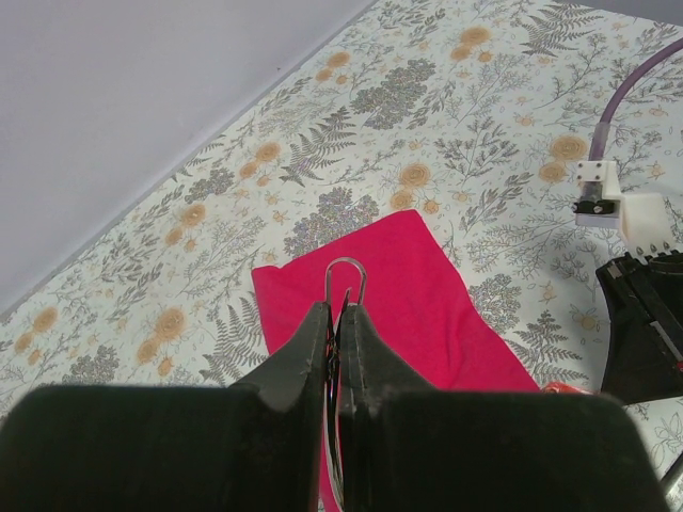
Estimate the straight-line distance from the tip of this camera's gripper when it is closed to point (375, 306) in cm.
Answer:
29.4

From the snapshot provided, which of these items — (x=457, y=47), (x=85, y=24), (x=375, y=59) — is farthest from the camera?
(x=375, y=59)

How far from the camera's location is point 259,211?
57.8 centimetres

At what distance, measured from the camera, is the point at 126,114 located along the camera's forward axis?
23.96 inches

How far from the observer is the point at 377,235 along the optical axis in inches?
18.96

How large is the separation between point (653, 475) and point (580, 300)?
424mm

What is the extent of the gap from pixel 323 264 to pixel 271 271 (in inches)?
2.42

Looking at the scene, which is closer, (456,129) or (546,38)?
(456,129)

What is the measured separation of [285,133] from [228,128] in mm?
115

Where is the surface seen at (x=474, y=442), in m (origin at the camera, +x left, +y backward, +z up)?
(-0.010, -0.031, -0.014)

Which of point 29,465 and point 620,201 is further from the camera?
point 620,201

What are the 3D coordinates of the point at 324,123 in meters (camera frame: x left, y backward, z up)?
(0.029, -0.630, 0.211)

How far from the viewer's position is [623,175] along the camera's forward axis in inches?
17.76

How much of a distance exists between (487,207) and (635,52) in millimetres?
300

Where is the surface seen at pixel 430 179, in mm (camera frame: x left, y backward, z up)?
(-109, -522, 103)

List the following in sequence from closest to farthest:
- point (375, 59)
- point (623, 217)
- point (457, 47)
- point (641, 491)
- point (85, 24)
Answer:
point (641, 491) < point (623, 217) < point (85, 24) < point (457, 47) < point (375, 59)

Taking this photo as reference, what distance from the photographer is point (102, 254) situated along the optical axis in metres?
0.626

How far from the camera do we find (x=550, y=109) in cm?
52.4

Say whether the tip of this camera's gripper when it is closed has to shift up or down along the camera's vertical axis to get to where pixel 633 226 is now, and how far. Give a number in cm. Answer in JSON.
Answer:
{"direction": "up", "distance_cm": 4.4}

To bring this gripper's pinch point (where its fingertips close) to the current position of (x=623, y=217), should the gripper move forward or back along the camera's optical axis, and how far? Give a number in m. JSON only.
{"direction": "forward", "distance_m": 0.152}

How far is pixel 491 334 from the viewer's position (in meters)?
0.387

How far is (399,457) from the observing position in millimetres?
31

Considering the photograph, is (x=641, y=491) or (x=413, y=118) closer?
(x=641, y=491)

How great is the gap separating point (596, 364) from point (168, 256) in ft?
1.747

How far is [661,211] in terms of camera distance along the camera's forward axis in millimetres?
300

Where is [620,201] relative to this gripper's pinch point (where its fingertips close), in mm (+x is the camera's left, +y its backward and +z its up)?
(-209, -156, 64)

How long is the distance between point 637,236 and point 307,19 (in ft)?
2.138
